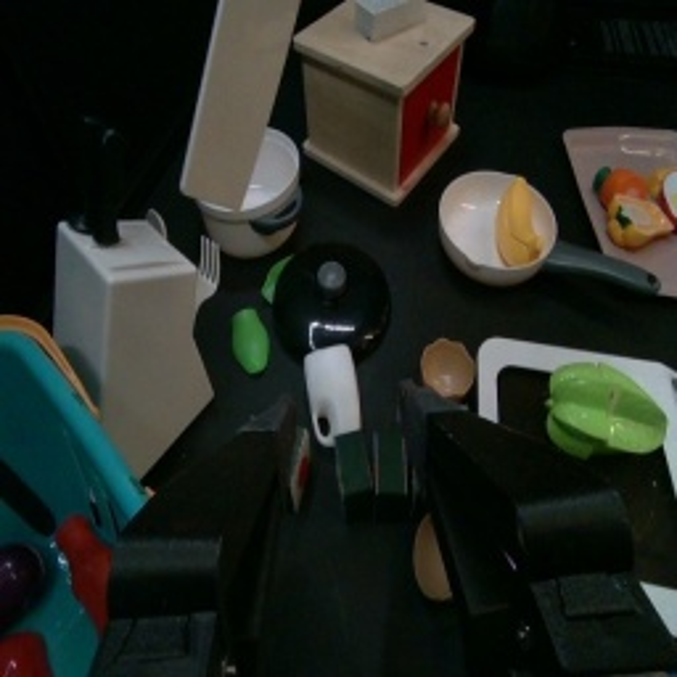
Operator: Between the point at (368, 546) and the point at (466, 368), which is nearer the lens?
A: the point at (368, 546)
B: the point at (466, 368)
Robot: A: the point at (368, 546)
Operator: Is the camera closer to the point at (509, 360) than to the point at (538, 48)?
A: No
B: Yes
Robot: B: Yes
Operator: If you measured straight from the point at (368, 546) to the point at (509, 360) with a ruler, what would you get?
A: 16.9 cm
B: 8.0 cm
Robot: A: 16.9 cm
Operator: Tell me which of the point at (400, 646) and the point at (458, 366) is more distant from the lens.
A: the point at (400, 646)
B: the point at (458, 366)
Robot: B: the point at (458, 366)
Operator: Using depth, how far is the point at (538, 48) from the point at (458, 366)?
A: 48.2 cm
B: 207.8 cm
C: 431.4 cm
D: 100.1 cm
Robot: A: 48.2 cm
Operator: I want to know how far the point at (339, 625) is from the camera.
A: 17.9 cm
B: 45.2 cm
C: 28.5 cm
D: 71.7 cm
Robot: C: 28.5 cm
